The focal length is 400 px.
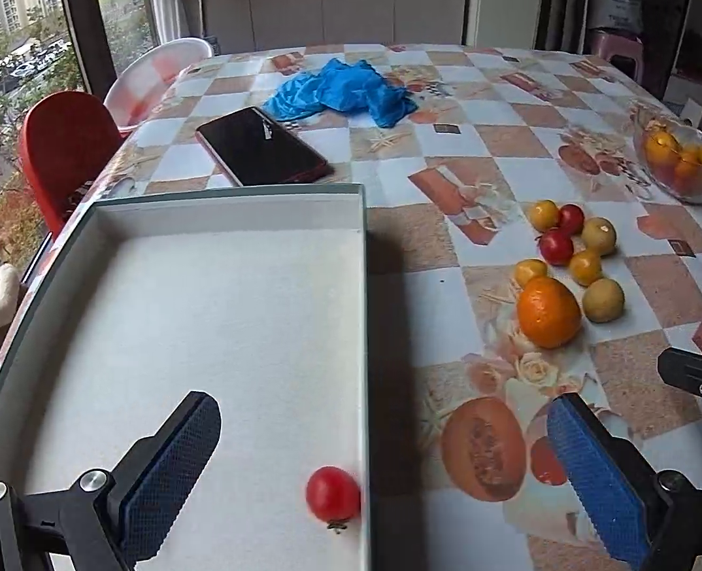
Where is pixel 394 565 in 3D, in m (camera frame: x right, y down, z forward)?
(0.016, 0.117, 0.138)

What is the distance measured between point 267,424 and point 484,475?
0.103m

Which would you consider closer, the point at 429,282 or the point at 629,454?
the point at 629,454

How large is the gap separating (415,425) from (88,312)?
8.59 inches

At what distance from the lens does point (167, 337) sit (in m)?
0.217

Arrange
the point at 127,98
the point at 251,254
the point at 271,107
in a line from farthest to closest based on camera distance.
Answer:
the point at 127,98
the point at 271,107
the point at 251,254

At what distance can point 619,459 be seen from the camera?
67 millimetres

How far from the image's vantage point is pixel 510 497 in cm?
15.3

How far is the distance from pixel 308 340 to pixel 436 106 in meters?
0.314

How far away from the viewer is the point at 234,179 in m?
0.313

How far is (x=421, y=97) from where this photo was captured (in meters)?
0.420

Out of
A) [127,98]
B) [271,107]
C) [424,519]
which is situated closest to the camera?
[424,519]

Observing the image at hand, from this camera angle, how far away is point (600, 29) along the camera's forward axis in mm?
1202

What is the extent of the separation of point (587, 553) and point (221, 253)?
27.2 centimetres

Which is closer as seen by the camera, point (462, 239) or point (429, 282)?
point (429, 282)

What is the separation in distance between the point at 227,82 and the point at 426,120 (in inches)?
11.62

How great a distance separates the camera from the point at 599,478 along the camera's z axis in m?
0.070

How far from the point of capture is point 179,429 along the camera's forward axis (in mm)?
88

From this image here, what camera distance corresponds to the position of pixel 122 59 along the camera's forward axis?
116.3cm

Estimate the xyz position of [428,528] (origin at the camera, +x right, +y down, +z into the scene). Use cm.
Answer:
(3.1, 10.4, 14.8)

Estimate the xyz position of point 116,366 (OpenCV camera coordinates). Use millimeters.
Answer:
(-137, 47, 203)

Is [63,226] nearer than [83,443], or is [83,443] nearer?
[83,443]

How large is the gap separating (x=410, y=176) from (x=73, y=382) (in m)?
0.284
